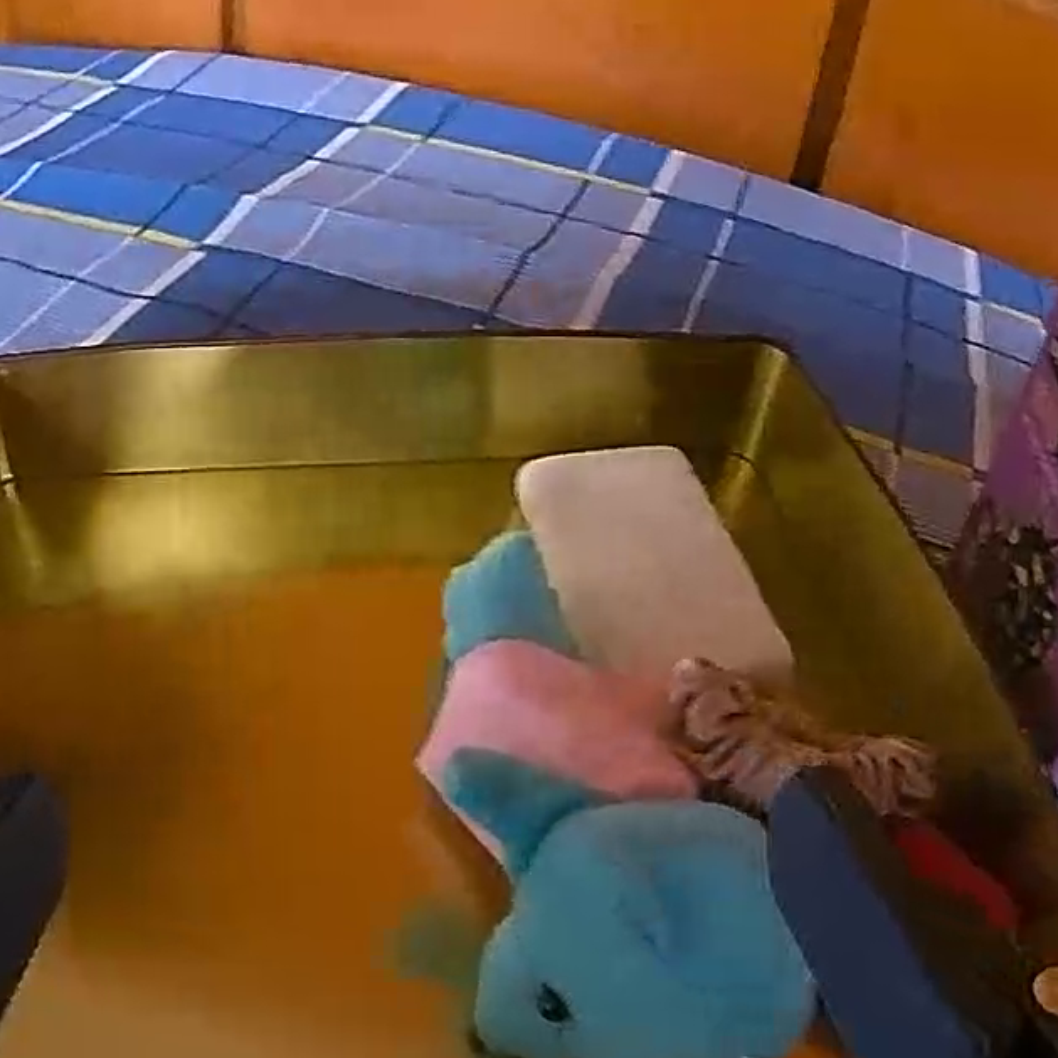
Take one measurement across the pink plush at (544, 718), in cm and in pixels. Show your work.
True span ≈ 5.1 cm
Opposite edges: (438, 713), (660, 724)
Span in pixels = √((660 − 438)² + (724 − 713)²) = 222 px
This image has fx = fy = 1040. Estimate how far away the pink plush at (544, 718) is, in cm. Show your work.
Depth = focal length × true span ÷ span in pixels = 1040 × 5.1 ÷ 222 = 23.9 cm
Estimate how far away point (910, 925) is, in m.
0.08
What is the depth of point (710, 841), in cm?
18.2
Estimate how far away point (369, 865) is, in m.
0.24
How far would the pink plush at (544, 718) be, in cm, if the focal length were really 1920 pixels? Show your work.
Depth = focal length × true span ÷ span in pixels = 1920 × 5.1 ÷ 222 = 44.1 cm
